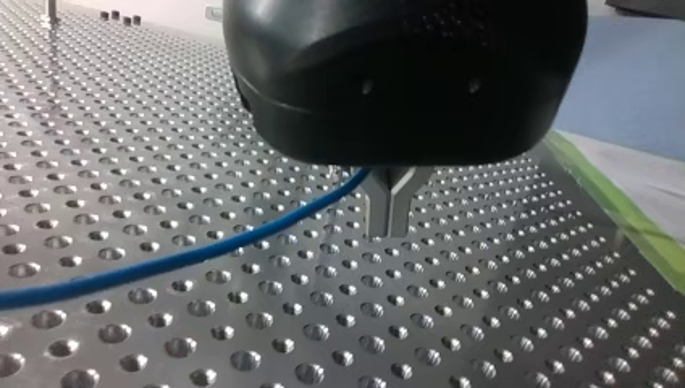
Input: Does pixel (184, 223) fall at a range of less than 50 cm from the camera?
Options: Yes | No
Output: Yes
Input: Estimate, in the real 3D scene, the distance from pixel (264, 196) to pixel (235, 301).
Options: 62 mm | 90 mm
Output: 90 mm
